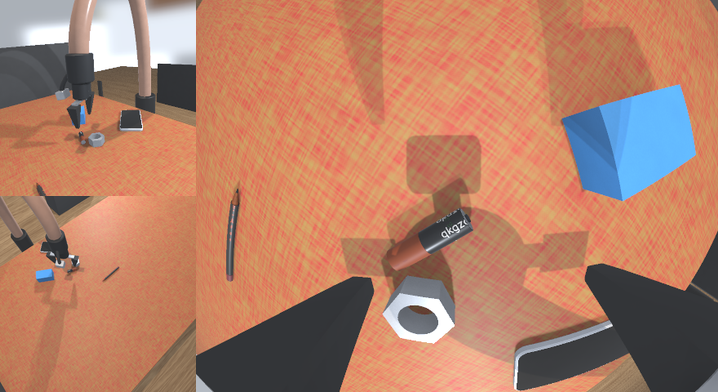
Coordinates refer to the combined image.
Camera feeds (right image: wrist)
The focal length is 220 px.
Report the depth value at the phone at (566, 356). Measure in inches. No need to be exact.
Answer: Around 5 in
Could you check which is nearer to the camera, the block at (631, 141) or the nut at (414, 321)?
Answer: The block
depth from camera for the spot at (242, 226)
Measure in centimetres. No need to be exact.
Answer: Around 13 cm
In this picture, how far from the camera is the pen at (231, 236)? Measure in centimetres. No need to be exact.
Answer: Around 12 cm
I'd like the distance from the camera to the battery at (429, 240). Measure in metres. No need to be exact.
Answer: Around 0.11 m
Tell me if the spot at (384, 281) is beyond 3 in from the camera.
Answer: Yes
